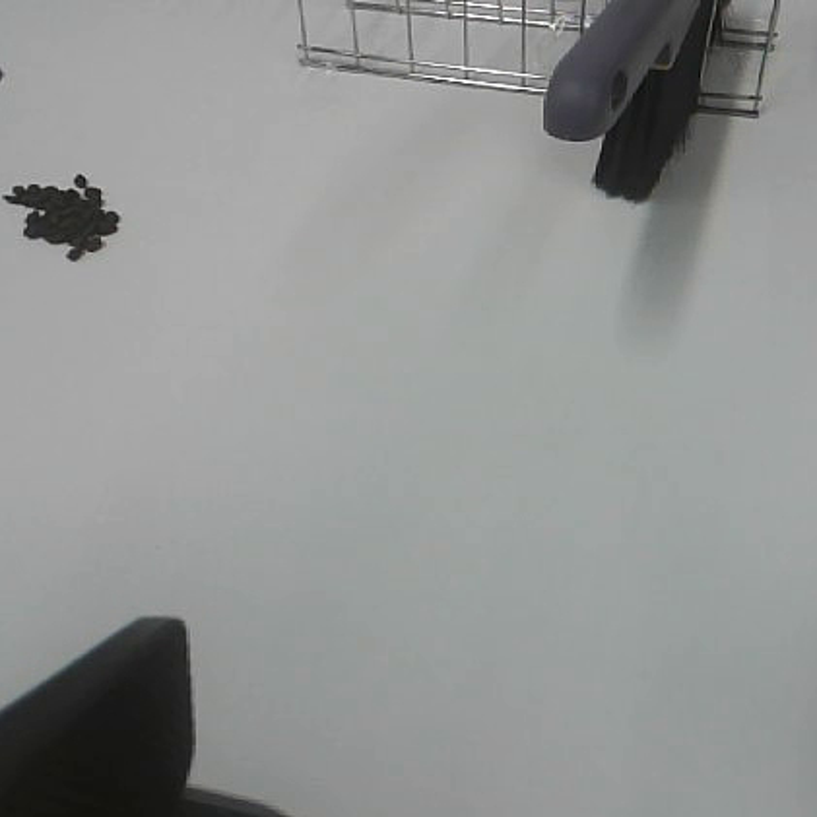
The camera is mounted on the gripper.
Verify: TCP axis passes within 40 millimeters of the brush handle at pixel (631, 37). no
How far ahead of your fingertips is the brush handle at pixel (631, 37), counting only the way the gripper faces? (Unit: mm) 314 millimeters
